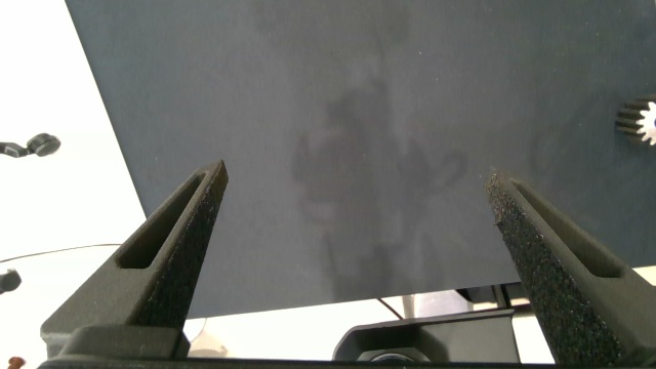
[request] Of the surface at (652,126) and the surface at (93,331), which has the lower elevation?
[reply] surface at (652,126)
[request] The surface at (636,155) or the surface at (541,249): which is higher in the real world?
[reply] surface at (541,249)
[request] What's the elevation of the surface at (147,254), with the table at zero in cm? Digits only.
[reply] 26.1
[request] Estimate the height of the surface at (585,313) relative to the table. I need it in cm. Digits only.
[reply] 26.7
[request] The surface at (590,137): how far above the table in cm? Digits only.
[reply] 0.0
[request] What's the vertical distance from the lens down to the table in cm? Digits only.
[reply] 33.4
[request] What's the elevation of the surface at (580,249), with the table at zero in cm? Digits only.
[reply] 24.8
